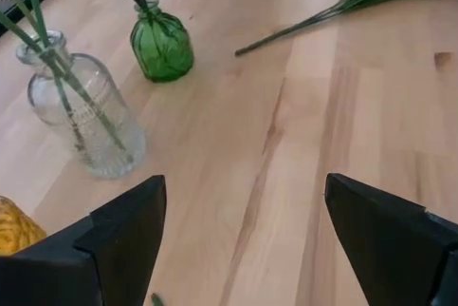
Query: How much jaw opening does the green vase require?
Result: 0.062 m
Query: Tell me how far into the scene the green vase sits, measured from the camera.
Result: 0.328 m
